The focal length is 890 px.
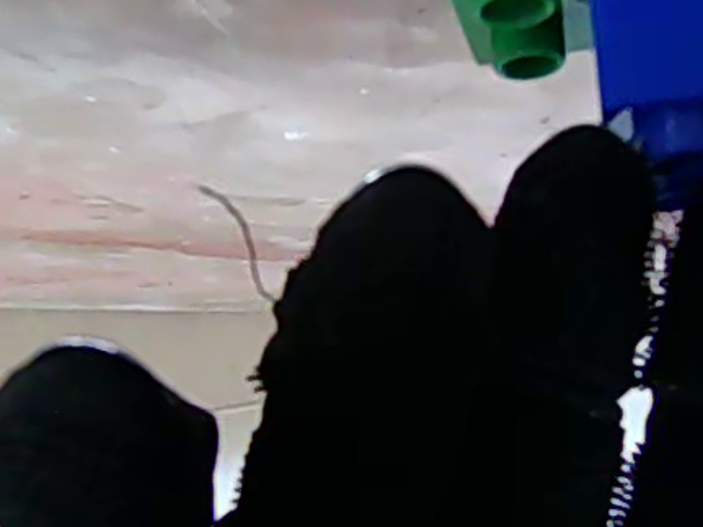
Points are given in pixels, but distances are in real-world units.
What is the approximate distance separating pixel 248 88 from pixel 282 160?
46mm

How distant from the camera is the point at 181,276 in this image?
362 millimetres

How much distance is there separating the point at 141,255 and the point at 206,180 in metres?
0.10

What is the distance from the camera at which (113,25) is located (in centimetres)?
15.5

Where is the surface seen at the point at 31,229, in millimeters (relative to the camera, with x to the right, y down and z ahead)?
(-97, -10, 288)

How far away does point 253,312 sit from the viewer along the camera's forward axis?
44.4 centimetres

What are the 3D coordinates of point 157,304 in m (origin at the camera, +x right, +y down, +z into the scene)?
(-0.086, 0.020, 0.414)

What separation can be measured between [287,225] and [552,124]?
11.3 cm

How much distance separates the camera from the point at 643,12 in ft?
0.30

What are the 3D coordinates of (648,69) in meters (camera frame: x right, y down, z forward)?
(0.031, -0.020, 0.092)

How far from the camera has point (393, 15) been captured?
5.97 inches

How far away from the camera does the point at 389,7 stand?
0.15m

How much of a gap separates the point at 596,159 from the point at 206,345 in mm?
350

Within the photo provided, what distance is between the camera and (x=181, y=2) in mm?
147

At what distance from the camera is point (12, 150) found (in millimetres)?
215

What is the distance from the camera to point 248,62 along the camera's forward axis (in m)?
0.17
